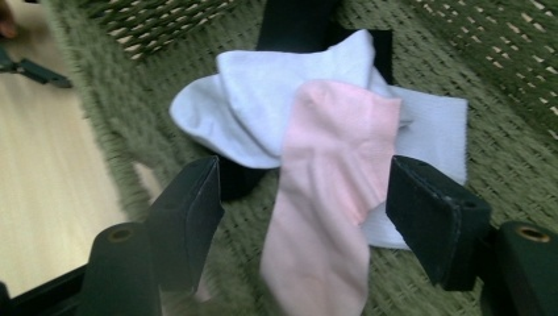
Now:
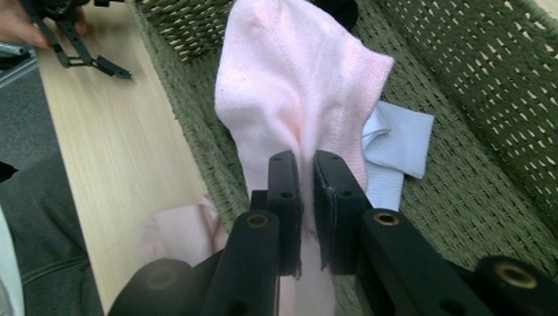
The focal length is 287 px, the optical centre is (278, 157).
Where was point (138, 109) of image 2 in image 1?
[81, 125]
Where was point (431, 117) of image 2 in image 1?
[461, 102]
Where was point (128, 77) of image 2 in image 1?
[67, 85]
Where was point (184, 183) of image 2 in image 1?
hidden
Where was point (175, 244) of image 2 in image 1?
hidden
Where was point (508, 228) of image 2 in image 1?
out of view
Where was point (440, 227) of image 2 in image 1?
hidden
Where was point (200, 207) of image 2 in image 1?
hidden
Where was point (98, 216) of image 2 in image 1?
[22, 271]
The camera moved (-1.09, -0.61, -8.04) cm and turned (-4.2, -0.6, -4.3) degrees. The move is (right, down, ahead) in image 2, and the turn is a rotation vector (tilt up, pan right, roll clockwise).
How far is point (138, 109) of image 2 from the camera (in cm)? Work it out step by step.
In image 1: (81, 125)
Lens distortion: small
Without the rotation = (81, 125) rotated by (4.2, 0.6, 4.3) degrees = (87, 89)
Shift in x = 87 − 138 = -51 px
Pixels from centre = 87 − 278 = -191 px
Depth = (focal length × move right − pixels from centre × move ahead) / shift = (287 × (-1.09) − (-191) × (-8.04)) / (-51) = (-312.83 − 1535.64) / (-51) = -1848.47 / (-51) = 36.2 cm
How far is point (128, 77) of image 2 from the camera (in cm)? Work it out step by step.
In image 1: (67, 85)
Lens distortion: small
Without the rotation = (67, 85) rotated by (4.2, 0.6, 4.3) degrees = (74, 47)
Shift in x = 74 − 128 = -54 px
Pixels from centre = 74 − 278 = -204 px
Depth = (focal length × move right − pixels from centre × move ahead) / shift = (287 × (-1.09) − (-204) × (-8.04)) / (-54) = (-312.83 − 1640.16) / (-54) = -1952.99 / (-54) = 36.2 cm
